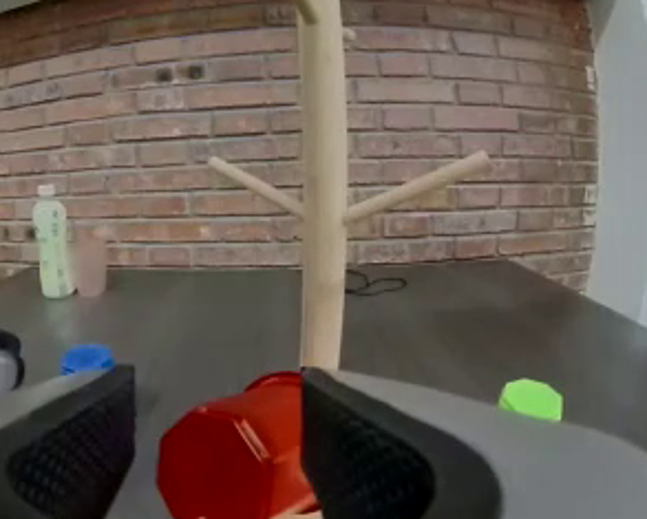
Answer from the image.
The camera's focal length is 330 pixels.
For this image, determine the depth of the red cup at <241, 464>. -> 104 millimetres.
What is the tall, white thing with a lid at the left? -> A bottle
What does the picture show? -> A gripper is near a red cup at the foot of a wooden stand with pegs, on a dark table with a bottle and other colorful items, in front of a brick wall.
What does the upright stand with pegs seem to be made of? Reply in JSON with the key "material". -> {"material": "wood"}
